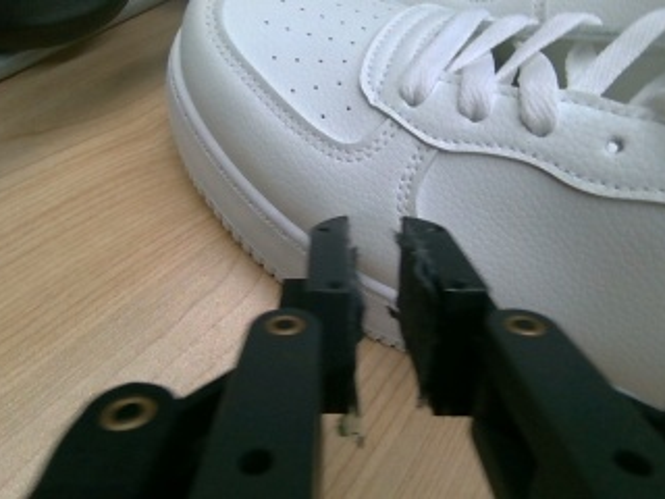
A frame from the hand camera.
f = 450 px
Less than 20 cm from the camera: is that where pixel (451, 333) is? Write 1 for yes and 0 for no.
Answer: 1
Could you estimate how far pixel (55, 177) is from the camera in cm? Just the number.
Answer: 16.1
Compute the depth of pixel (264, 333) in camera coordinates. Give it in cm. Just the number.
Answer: 7.0
